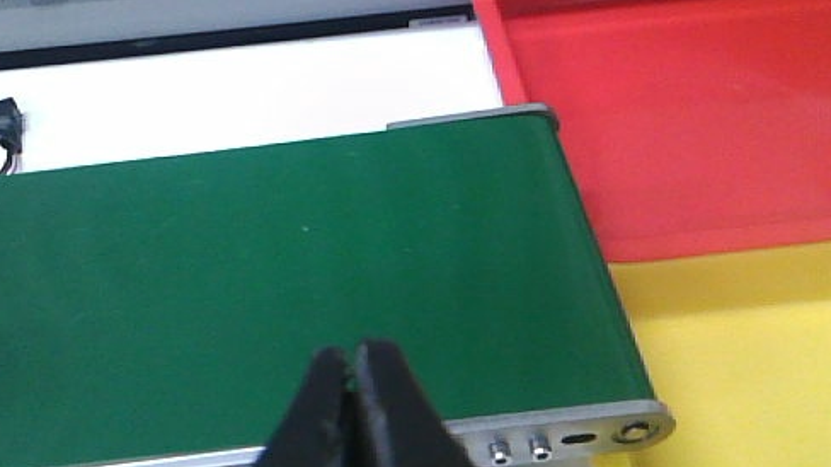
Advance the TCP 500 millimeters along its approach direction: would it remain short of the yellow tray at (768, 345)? No.
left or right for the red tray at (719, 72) Right.
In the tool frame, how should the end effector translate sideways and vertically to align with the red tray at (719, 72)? 21.2 centimeters right; 4.3 centimeters down.
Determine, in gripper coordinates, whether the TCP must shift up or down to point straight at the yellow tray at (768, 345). Down.
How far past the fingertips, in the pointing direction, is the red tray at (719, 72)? 39.2 centimeters.
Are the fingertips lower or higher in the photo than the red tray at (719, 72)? Lower.
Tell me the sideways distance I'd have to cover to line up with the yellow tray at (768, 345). 17.8 centimeters right.
